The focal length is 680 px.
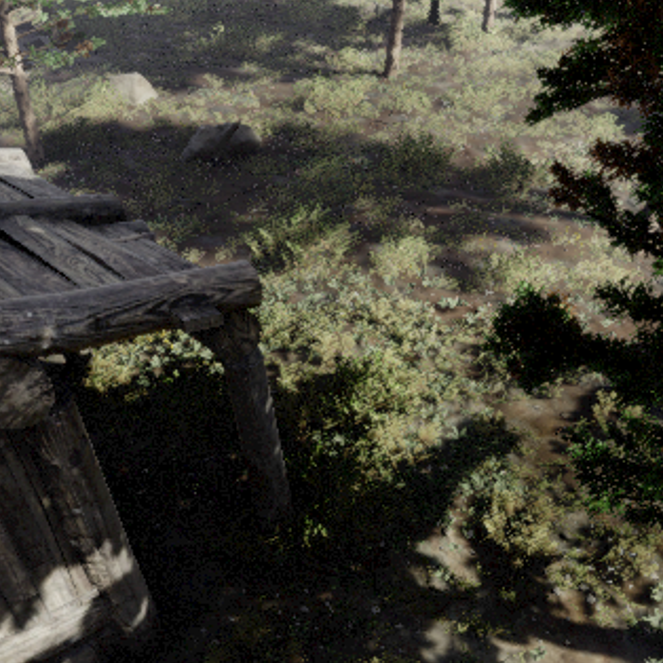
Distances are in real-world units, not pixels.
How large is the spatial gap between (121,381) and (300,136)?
10.1 metres

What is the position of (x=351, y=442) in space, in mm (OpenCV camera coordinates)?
(279, 1492, 8769)

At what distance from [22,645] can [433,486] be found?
508 cm

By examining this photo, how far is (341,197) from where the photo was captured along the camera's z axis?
50.8 feet

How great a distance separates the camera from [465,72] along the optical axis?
72.8 ft

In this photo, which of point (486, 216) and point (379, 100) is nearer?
point (486, 216)

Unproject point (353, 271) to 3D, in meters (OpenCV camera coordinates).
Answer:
(0.45, -1.04, 13.12)

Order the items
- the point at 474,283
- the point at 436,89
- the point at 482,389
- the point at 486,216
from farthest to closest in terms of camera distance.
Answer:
the point at 436,89 > the point at 486,216 > the point at 474,283 > the point at 482,389

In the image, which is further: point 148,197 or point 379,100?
point 379,100

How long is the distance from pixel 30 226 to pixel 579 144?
15270 millimetres

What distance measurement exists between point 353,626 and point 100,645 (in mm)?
2605

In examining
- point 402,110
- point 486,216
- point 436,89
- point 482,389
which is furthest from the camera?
point 436,89

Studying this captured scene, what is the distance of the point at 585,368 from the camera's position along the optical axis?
35.6 feet

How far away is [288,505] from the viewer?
7.76 meters

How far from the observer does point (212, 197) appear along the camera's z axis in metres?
15.8

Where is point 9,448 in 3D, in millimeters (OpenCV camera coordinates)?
(-2454, 924, 5190)

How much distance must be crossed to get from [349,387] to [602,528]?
391 cm

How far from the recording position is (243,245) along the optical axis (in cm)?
1398

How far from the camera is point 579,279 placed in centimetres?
1307

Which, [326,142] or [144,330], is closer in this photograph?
[144,330]

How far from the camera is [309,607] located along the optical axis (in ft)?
23.3

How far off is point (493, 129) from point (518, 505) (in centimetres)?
1325

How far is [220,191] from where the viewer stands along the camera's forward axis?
16.0m
